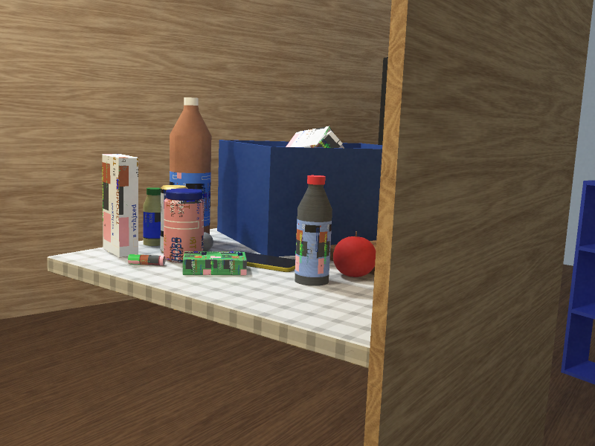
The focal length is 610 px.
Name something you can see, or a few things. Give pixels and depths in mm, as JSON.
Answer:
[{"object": "bottle", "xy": [313, 235], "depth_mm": 1015}, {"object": "jar", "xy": [183, 223], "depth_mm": 1132}, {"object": "box", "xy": [214, 263], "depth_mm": 1069}, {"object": "phone", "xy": [270, 262], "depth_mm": 1147}]

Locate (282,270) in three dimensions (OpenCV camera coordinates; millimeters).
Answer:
(-26, 86, 1114)

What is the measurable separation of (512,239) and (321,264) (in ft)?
1.186

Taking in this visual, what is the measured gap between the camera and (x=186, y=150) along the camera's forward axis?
1.274 m

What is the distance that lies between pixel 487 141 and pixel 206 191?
0.615 metres

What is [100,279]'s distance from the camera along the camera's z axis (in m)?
1.070

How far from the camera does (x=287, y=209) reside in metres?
1.230

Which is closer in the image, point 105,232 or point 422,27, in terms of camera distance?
point 422,27

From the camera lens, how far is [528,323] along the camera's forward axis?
50.44 inches

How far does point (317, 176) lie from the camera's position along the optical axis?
102.1 cm

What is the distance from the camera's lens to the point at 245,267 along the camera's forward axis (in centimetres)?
107.7

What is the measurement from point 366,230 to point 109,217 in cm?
53.1

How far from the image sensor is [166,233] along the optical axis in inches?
45.21

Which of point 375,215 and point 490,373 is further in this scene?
point 375,215

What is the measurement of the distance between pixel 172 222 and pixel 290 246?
0.818 feet

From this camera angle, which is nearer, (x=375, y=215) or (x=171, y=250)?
(x=171, y=250)

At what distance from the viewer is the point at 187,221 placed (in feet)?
3.719

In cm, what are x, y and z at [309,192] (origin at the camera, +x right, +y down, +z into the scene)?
(2.0, -5.0, 101.9)
